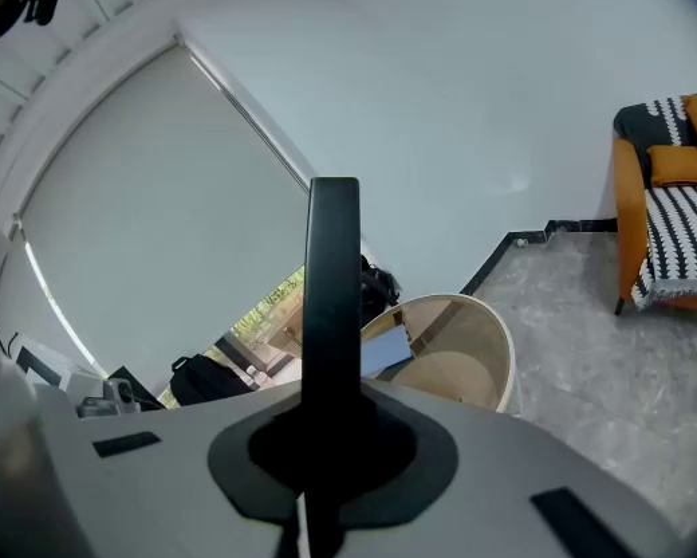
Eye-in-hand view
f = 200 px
For the spot at pixel [311, 168] versus the spot at pixel [263, 326], closer to the camera is the spot at pixel [311, 168].
The distance from the camera to the spot at pixel [192, 353] is 967mm.
Relative to the camera, the spot at pixel [298, 315] sits at a depth of 1016mm.
In this photo, of the spot at pixel [184, 250] and the spot at pixel [488, 156], the one closer to the camera is the spot at pixel [184, 250].
The actual distance between the spot at pixel [192, 353] and the spot at pixel [311, 168] is close to 1218mm.
The spot at pixel [263, 326] and the spot at pixel [488, 156] are 1937mm apart.
The scene depth at the spot at pixel [397, 279] is 1060mm.
